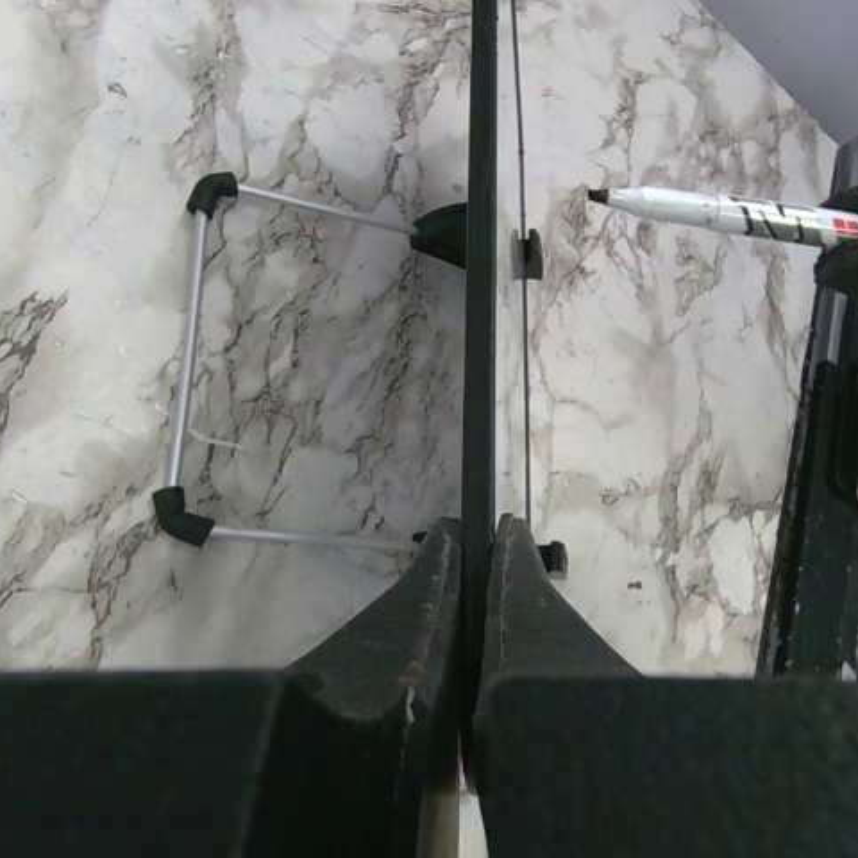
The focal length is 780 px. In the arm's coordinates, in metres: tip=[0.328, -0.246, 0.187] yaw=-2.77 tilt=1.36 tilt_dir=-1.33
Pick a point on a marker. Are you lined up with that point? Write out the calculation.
Marker: at (737, 215)
Going straight down, the gripper lands at: (252, 664)
Gap right in the picture ≈ 0.061 m
Gap up in the picture ≈ 0.091 m
Picture right, in the arm's axes = (cos(yaw), sin(yaw)) = (cos(-2.77), sin(-2.77)) = (-0.932, -0.363)
Picture up, in the arm's axes = (-sin(yaw), cos(yaw)) = (0.363, -0.932)
Move = gap right * picture right + gap up * picture up = 0.061 * (-0.932, -0.363) + 0.091 * (0.363, -0.932) = (-0.024, -0.107) m
Goal = tip + move = (0.328, -0.246) + (-0.024, -0.107) = (0.304, -0.353) m
Length of the move = sqrt((-0.024)^2 + (-0.107)^2) = 0.110 m
Lined up (within 0.02 m)? 0.110 >= 0.02, so no
